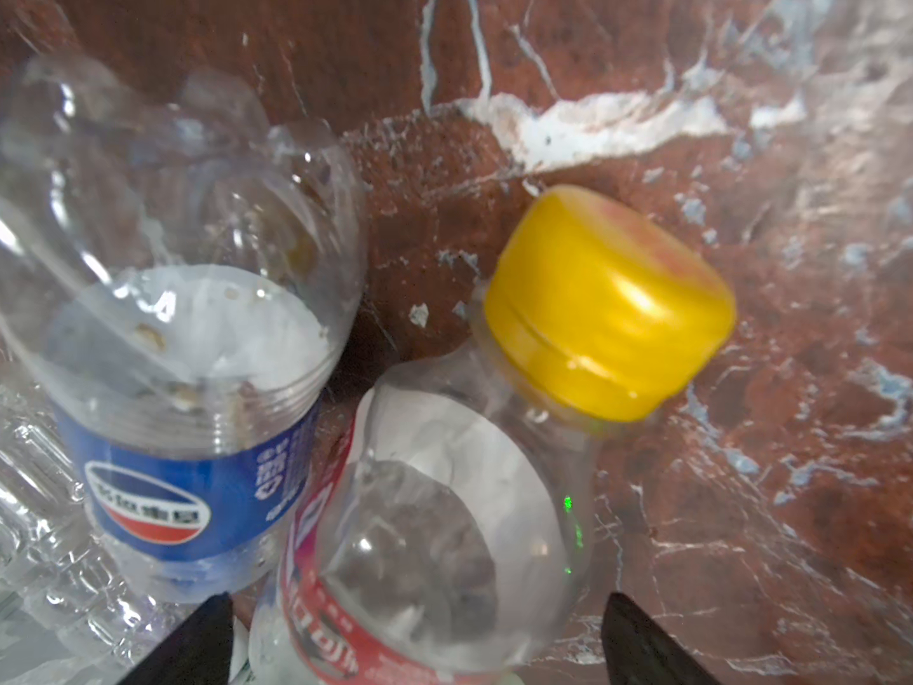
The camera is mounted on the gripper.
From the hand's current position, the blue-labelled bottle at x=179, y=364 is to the left.
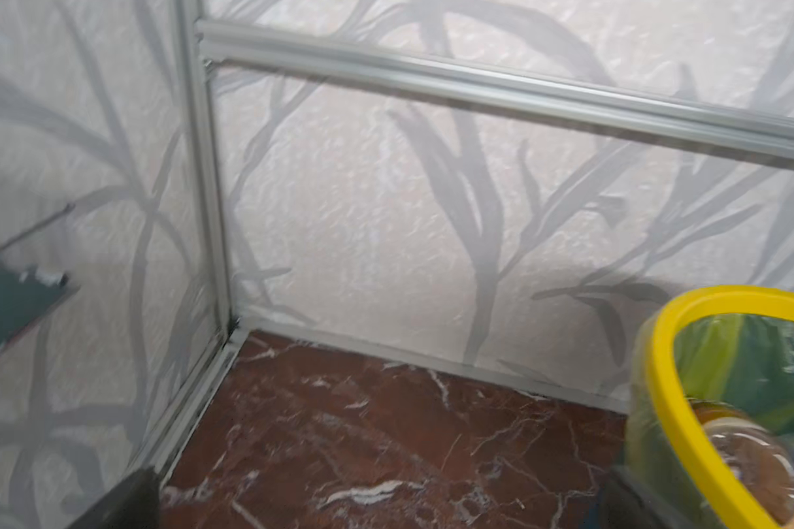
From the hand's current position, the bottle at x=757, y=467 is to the right.
